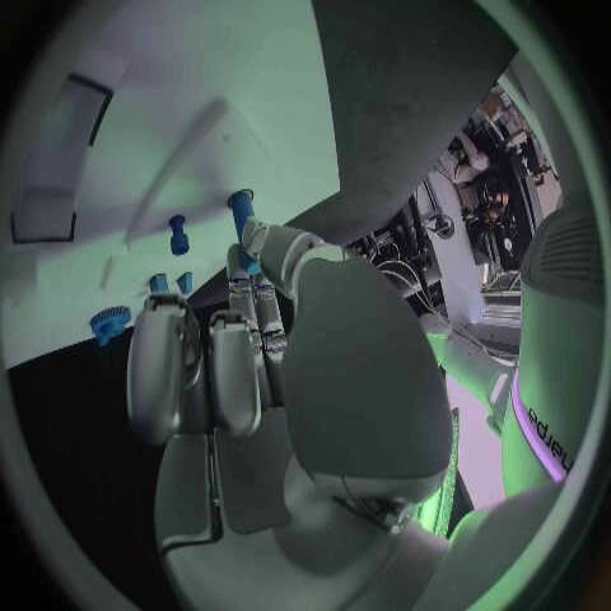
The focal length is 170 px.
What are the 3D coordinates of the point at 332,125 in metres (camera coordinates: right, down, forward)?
(0.022, -0.101, 0.094)

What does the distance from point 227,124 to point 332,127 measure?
7.4 cm

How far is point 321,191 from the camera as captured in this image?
17.7 cm

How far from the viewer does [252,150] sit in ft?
0.285

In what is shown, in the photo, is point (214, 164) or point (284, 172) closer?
point (214, 164)

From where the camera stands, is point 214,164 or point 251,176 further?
point 251,176

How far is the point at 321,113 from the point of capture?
0.082 metres

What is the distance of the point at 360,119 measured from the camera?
0.098 metres

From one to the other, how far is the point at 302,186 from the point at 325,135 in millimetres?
54

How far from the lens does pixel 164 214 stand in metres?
0.084

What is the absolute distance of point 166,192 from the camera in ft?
0.235

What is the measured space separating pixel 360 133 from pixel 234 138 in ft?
0.349

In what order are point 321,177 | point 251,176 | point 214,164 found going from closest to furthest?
point 214,164, point 251,176, point 321,177

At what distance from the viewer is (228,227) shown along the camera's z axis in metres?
0.147

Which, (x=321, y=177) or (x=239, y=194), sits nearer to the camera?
(x=239, y=194)

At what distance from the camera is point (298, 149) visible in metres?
0.105

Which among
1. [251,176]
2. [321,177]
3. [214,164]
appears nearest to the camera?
[214,164]

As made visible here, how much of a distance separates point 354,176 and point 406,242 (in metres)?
0.458

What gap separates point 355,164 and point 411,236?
1.538 feet

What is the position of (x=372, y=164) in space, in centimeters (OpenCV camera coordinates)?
(8.4, -13.2, 16.7)

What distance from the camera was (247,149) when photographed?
8.4 cm

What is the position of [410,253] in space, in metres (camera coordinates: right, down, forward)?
(0.378, -0.140, 0.512)
